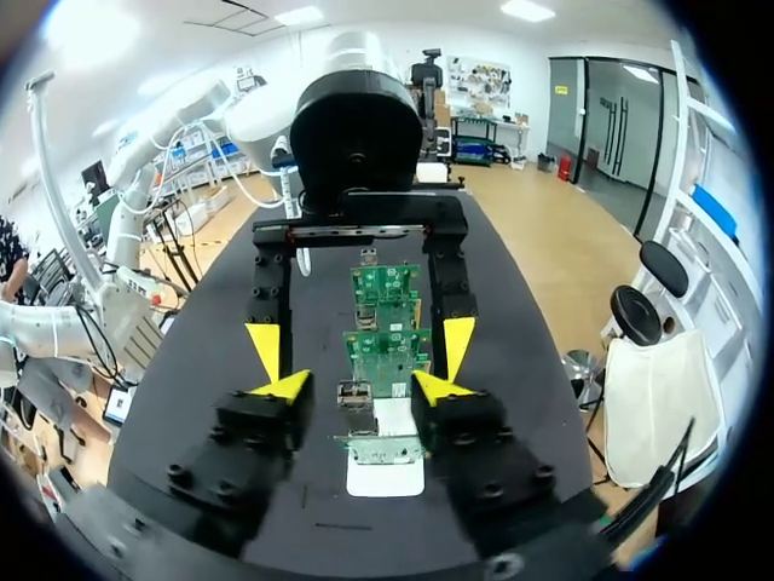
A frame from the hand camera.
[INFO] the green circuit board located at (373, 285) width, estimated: 2.1 inches
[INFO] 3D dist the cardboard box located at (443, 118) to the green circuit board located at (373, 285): 136.1 inches
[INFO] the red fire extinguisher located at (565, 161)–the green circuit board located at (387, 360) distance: 177.9 inches
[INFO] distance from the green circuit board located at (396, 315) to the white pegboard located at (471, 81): 166.8 inches
